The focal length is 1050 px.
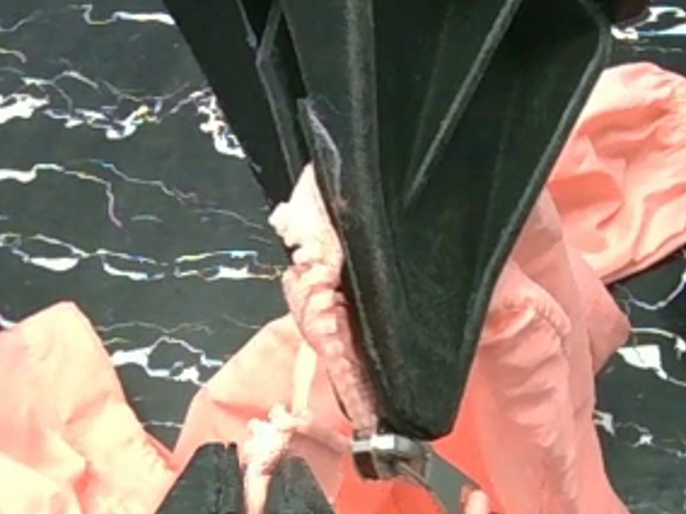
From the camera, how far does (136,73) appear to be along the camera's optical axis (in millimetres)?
657

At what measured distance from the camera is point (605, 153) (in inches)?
22.44

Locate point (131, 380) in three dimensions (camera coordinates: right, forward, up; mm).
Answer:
(-108, 525, -63)

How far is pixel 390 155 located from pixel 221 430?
350mm

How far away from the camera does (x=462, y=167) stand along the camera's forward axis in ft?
0.59

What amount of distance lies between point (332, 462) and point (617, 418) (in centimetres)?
37.6

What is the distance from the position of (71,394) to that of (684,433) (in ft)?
0.93

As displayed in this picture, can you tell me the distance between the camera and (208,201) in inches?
23.31

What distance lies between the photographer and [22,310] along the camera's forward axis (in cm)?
55.2

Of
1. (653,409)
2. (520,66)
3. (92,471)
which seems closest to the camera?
(520,66)

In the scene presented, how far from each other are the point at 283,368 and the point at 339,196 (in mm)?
331

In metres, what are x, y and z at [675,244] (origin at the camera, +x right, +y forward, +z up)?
(0.170, 0.553, 0.005)

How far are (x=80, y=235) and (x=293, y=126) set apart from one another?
1.439ft

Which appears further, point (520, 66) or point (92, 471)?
point (92, 471)

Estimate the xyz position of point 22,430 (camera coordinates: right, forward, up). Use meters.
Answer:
(-0.138, 0.437, -0.075)

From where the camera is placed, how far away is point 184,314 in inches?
21.54

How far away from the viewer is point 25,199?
60.0 cm

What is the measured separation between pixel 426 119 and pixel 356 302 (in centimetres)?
3.3

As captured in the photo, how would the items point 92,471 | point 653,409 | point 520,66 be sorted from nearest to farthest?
point 520,66, point 92,471, point 653,409

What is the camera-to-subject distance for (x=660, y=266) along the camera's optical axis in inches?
21.73

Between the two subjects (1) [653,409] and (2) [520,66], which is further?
(1) [653,409]

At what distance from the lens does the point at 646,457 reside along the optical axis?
1.604 feet
